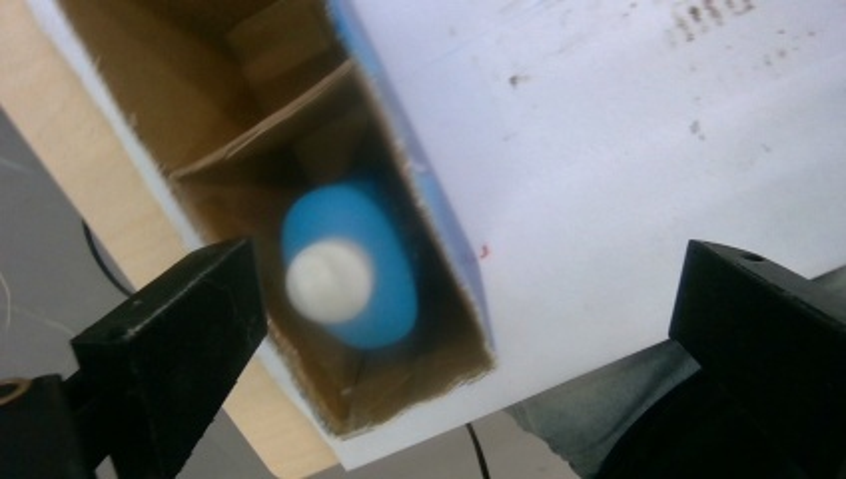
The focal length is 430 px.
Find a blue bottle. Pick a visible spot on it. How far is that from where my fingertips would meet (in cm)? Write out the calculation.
Where the fingertips would meet: at (462, 264), depth: about 11.2 cm
Blue bottle: at (350, 290), depth: about 16.3 cm
Ahead = object depth - fingertip depth = 16.3 - 11.2 = 5.1 cm
Right of the fingertips: about -3.7 cm
Down from the fingertips: about 1.3 cm
Total distance = sqrt(ahead^2 + right^2 + down^2) = sqrt(5.1^2 + (-3.7)^2 + 1.3^2) = 6.4 cm
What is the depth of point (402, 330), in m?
0.206
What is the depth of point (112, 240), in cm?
38.6
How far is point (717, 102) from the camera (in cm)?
32.3
